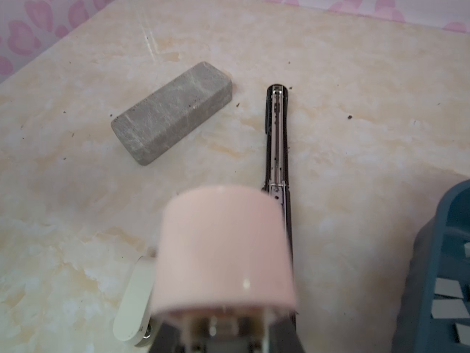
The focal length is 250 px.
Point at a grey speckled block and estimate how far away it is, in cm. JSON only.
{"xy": [163, 118], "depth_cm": 30.4}
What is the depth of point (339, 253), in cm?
23.2
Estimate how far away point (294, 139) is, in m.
0.31
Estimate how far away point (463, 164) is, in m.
0.27
